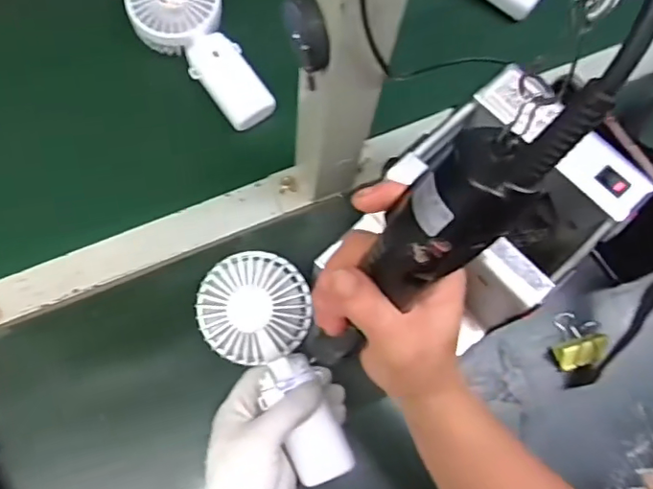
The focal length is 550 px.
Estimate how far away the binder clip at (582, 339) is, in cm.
46.5
